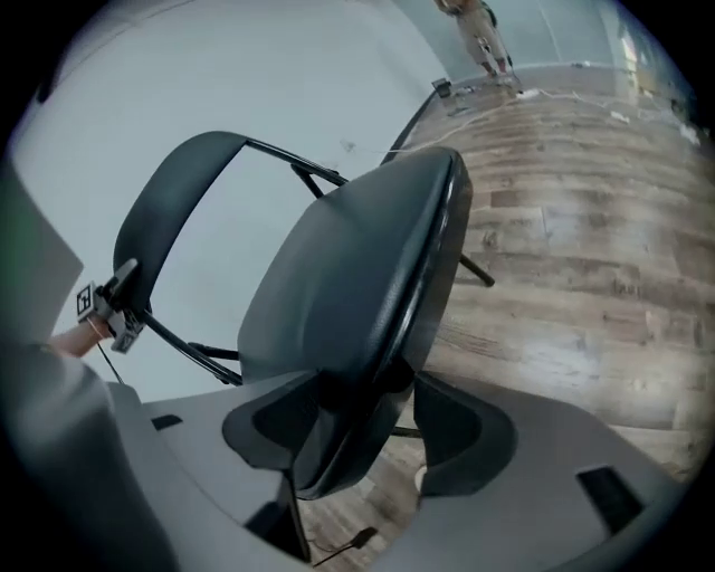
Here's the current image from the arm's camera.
Distance of the point at (311, 136) relative to the point at (491, 293), in m?
Answer: about 1.094 m
please estimate depth for the point at (334, 153)
Give it in m.
Answer: about 0.835 m
Distance of the point at (273, 234) from the lens, in m?
Answer: about 0.697 m
At what distance from the camera does the point at (380, 370) appear, in m?
Answer: about 0.080 m
At what distance from the camera does the point at (311, 136) appear, in m?
Answer: about 0.722 m
Depth of the point at (234, 321) from the viewer, in m?
Answer: about 0.630 m
Could you work out the distance between the point at (472, 339) and the point at (234, 321), in m?
Answer: about 0.883 m
The point at (472, 339) is how far from the camera, in m?
Answer: about 0.391 m
